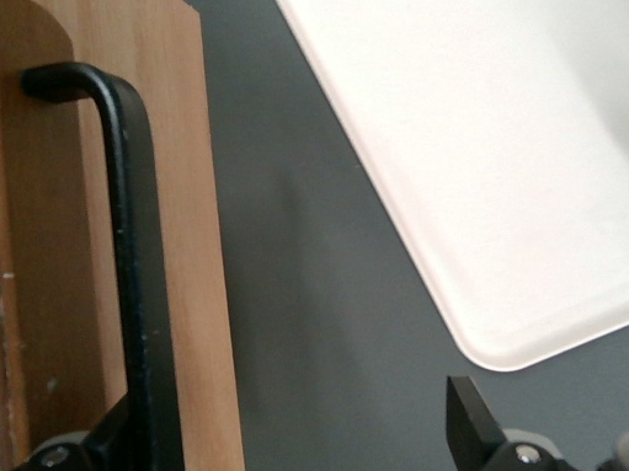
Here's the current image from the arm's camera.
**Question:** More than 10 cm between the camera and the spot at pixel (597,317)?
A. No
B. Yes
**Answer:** B

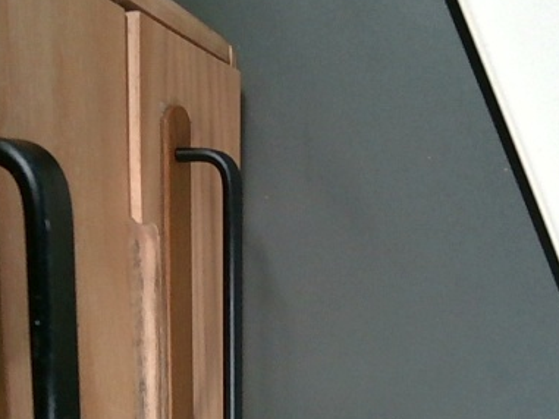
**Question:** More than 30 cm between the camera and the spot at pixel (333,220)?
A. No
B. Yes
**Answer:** B

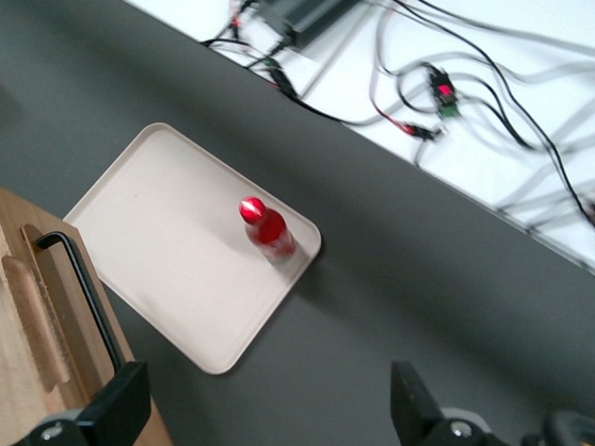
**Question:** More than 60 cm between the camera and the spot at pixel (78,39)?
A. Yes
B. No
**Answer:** A

